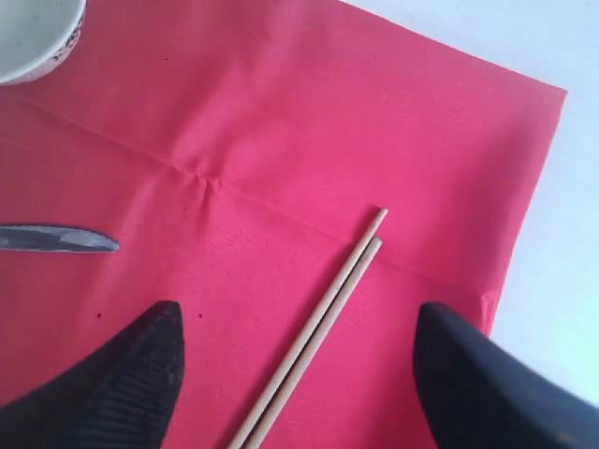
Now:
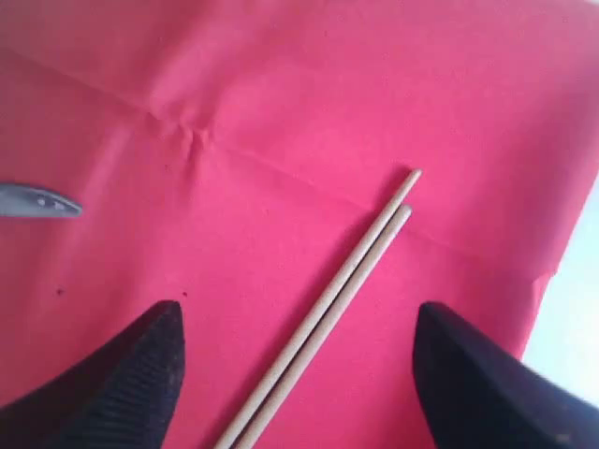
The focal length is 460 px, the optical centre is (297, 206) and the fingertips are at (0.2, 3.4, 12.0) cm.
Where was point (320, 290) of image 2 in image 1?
[311, 310]
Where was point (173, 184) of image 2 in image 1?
[191, 224]
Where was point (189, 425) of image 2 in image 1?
[203, 429]
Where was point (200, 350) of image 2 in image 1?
[213, 363]
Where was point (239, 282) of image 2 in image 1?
[244, 304]
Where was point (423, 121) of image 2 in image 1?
[388, 169]
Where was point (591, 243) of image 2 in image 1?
[528, 266]
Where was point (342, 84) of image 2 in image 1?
[323, 141]
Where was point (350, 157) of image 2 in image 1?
[332, 200]
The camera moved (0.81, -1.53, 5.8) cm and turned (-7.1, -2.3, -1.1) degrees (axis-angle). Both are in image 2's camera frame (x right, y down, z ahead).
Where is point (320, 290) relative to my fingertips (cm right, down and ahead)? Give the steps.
Match in image 1: (311, 310)
Lens distortion: small
With the camera's turn undone = (311, 310) rotated by (7.1, 2.3, 1.1) degrees = (328, 252)
Disparity in y = 252 - 290 = -38 px
Pixels from centre = 252 - 206 = 46 px
Depth = (focal length * move down - pixels from centre * move ahead) / disparity = (460 * (-1.53) - 46 * 5.8) / (-38) = (-703.8 - 266.8) / (-38) = -970.6 / (-38) = 25.5 cm
Right of the camera = (x - centre x) * depth / focal length = (320 - 297) * 25.5 / 460 = 1.3 cm
Down from the camera = (y - centre y) * depth / focal length = (290 - 206) * 25.5 / 460 = 4.7 cm
Offset = (right, down, depth) - fingertips = (1.3, 4.7, 25.5) - (0.2, 3.4, 12.0) = (1.1, 1.3, 13.5) cm
Would the fingertips close on that exact spot? no
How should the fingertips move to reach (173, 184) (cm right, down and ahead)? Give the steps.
Match in image 1: (191, 224)
Lens distortion: small
With the camera's turn undone = (191, 224) rotated by (7.1, 2.3, 1.1) degrees = (210, 165)
Disparity in x = 210 - 173 = 37 px
Pixels from centre = 210 - 297 = -87 px
Depth = (focal length * move right - pixels from centre * move ahead) / disparity = (460 * 0.81 - (-87) * 5.8) / 37 = (372.6 - (-504.6)) / 37 = 877.2 / 37 = 23.7 cm
Right of the camera = (x - centre x) * depth / focal length = (173 - 297) * 23.7 / 460 = -6.4 cm
Down from the camera = (y - centre y) * depth / focal length = (184 - 206) * 23.7 / 460 = -1.1 cm
Offset = (right, down, depth) - fingertips = (-6.4, -1.1, 23.7) - (0.2, 3.4, 12.0) = (-6.6, -4.5, 11.7) cm
Would the fingertips close on that exact spot? no
